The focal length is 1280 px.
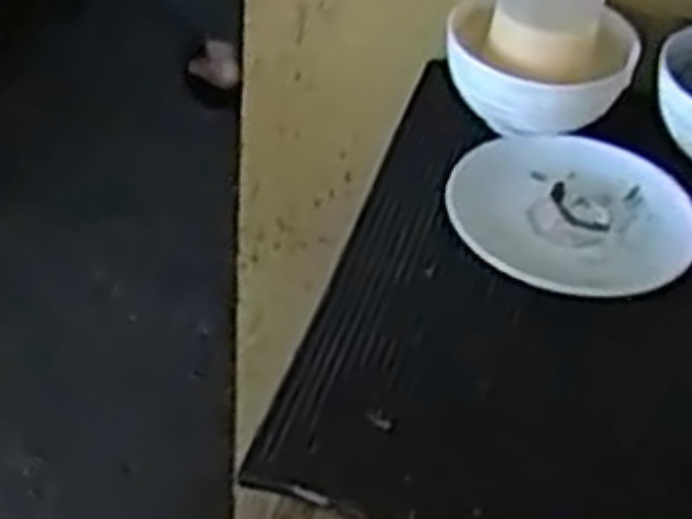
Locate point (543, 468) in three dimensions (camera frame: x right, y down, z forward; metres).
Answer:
(0.120, 0.128, 0.812)

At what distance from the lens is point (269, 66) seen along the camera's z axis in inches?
41.37

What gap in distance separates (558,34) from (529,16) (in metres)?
0.02

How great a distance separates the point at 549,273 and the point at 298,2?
347 millimetres

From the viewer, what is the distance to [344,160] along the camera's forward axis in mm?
1080

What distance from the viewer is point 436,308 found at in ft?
2.73

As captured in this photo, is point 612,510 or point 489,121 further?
point 489,121

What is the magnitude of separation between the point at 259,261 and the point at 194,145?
4.093 ft

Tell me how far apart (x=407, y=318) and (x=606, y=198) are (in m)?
0.15

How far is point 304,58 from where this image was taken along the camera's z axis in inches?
41.05

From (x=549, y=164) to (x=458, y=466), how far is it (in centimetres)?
20.7

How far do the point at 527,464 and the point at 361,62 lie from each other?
0.37m

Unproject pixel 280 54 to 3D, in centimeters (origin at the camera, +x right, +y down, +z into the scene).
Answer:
(-5.3, -16.9, 104.4)

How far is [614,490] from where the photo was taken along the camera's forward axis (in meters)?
0.79

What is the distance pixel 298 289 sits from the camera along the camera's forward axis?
1165 millimetres

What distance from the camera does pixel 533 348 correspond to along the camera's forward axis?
32.00 inches

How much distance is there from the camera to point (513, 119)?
871mm

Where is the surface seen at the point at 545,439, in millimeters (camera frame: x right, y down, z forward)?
(121, 110, 812)

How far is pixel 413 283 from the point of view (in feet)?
2.74
